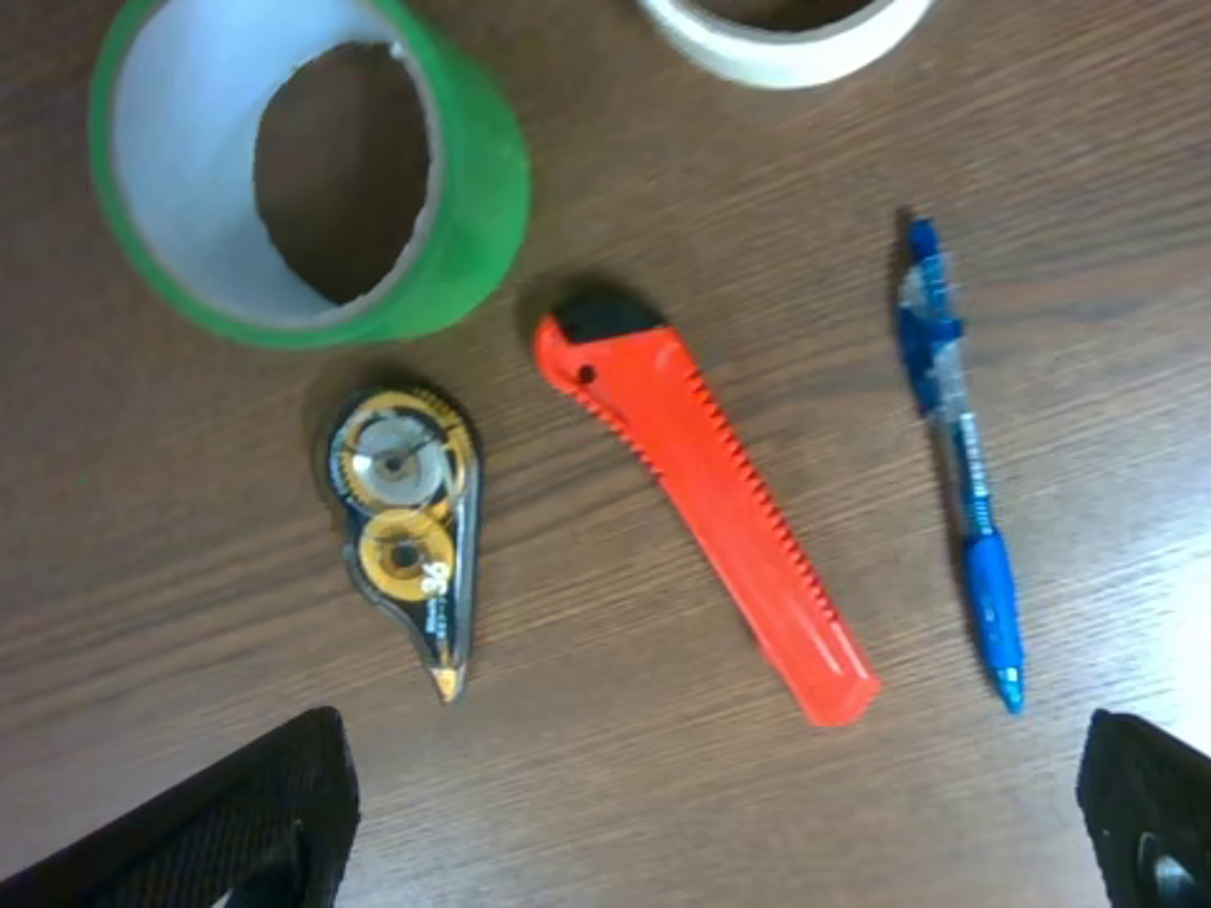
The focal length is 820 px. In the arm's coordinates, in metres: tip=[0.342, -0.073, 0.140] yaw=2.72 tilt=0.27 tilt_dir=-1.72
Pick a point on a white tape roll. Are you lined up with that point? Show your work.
White tape roll: pixel (763, 59)
Going straight down, the gripper lands at: (763, 494)
Error right in the image ≈ -0.001 m
Error up in the image ≈ 0.111 m
Image right, in the arm's axes = (cos(yaw), sin(yaw)) = (cos(2.72), sin(2.72)) = (-0.912, 0.409)
Image up, in the arm's axes = (-sin(yaw), cos(yaw)) = (-0.409, -0.912)
Move = error right × image right + error up × image up = -0.001 × (-0.912, 0.409) + 0.111 × (-0.409, -0.912) = (-0.044, -0.102) m
Goal = tip + move = (0.342, -0.073) + (-0.044, -0.102) = (0.298, -0.175) m
Distance to move = √((-0.044)² + (-0.102)²) = 0.111 m
Lined up (within 0.02 m)? 0.111 ≥ 0.02, so no
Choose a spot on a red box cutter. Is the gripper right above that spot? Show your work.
Red box cutter: pixel (611, 351)
Going straight down, the gripper lands at: (763, 494)
Error right in the image ≈ -0.041 m
Error up in the image ≈ 0.040 m
Image right, in the arm's axes = (cos(yaw), sin(yaw)) = (cos(2.72), sin(2.72)) = (-0.912, 0.409)
Image up, in the arm's axes = (-sin(yaw), cos(yaw)) = (-0.409, -0.912)
Move = error right × image right + error up × image up = -0.041 × (-0.912, 0.409) + 0.040 × (-0.409, -0.912) = (0.021, -0.053) m
Goal = tip + move = (0.342, -0.073) + (0.021, -0.053) = (0.363, -0.126) m
Distance to move = √(0.021² + (-0.053)²) = 0.057 m
Lined up (within 0.02 m)? 0.057 ≥ 0.02, so no
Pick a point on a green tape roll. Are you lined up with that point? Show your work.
Green tape roll: pixel (203, 59)
Going straight down, the gripper lands at: (763, 494)
Error right in the image ≈ -0.139 m
Error up in the image ≈ 0.112 m
Image right, in the arm's axes = (cos(yaw), sin(yaw)) = (cos(2.72), sin(2.72)) = (-0.912, 0.409)
Image up, in the arm's axes = (-sin(yaw), cos(yaw)) = (-0.409, -0.912)
Move = error right × image right + error up × image up = -0.139 × (-0.912, 0.409) + 0.112 × (-0.409, -0.912) = (0.081, -0.159) m
Goal = tip + move = (0.342, -0.073) + (0.081, -0.159) = (0.423, -0.232) m
Distance to move = √(0.081² + (-0.159)²) = 0.178 m
Lined up (within 0.02 m)? 0.178 ≥ 0.02, so no
